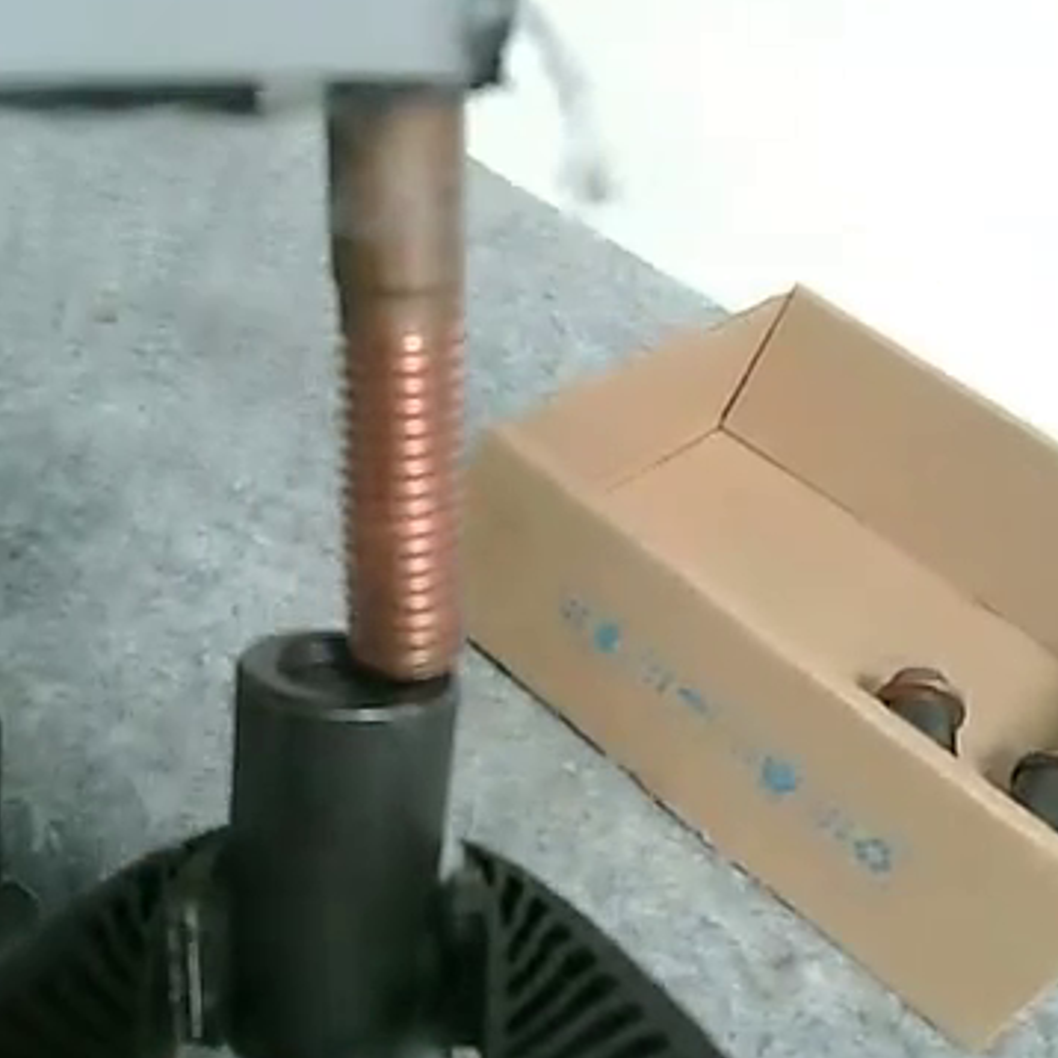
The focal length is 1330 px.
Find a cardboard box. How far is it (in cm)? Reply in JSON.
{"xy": [772, 515], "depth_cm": 38.2}
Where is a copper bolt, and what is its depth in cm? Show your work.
Location: (400, 161)
Edges: (396, 93), (396, 678)
Apparent size = 678 - 93 = 585 px
Physical size ≈ 4.4 cm
Depth = focal length * physical size / apparent size = 1330 * 4.4 / 585 = 10.0 cm
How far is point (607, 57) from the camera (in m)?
0.477
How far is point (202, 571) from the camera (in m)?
0.302
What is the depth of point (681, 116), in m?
0.469
